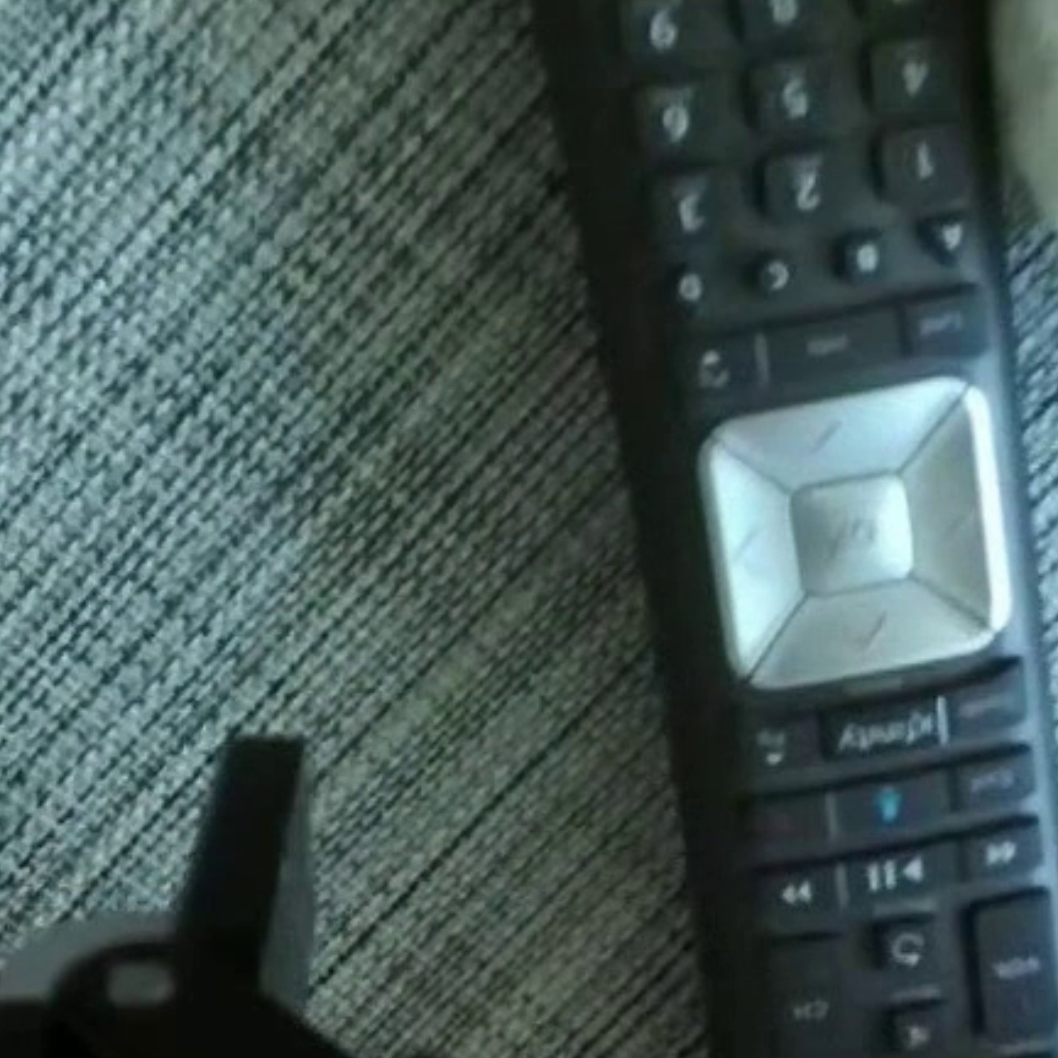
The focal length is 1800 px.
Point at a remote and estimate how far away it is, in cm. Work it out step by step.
Position in the image: (645, 415)
Opposite edges: (623, 457), (1016, 402)
Size in the image = sqrt((1016 - 623)^2 + (457 - 402)^2) = 397 px
Real size: about 4.6 cm
Depth = focal length * real size / size in the image = 1800 * 4.6 / 397 = 20.9 cm
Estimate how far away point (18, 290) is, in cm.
22.4
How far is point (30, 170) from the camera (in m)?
0.220
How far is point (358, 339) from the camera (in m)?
0.228
